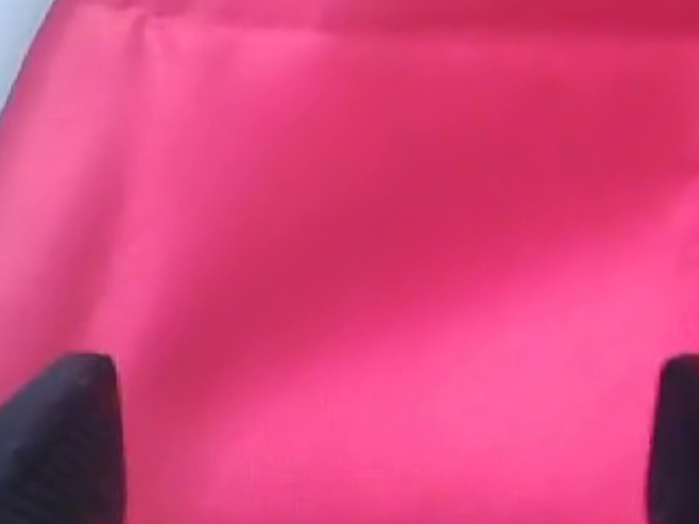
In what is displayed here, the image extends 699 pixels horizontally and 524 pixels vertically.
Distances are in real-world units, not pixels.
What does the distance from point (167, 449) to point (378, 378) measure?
68 millimetres

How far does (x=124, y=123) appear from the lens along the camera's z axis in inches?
11.64

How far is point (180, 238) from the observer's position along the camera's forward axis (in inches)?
11.35

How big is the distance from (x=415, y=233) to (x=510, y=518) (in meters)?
0.066

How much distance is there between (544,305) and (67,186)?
0.145 m

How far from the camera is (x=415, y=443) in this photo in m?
0.253

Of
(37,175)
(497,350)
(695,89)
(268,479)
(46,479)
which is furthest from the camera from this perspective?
(37,175)

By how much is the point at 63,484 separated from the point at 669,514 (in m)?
0.061

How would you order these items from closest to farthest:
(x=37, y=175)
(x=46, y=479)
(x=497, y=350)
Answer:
(x=46, y=479) < (x=497, y=350) < (x=37, y=175)

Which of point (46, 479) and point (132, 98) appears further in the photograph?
point (132, 98)

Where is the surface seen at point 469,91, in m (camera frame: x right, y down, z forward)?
(0.028, -0.039, 0.243)

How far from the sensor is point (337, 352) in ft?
0.863

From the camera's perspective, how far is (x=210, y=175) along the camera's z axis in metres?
0.282

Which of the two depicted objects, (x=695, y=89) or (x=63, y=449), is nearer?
(x=63, y=449)

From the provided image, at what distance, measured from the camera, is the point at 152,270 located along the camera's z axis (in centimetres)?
29.3

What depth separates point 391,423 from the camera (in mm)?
256

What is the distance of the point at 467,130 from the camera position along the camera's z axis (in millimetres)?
243

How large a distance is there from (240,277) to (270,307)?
0.040 ft

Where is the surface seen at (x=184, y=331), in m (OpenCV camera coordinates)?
(-0.044, 0.018, 0.288)

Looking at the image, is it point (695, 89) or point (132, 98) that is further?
point (132, 98)

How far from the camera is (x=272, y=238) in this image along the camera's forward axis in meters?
0.273

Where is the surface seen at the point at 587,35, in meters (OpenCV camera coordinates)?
(0.052, -0.049, 0.227)

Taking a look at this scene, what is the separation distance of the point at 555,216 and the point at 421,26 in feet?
0.184
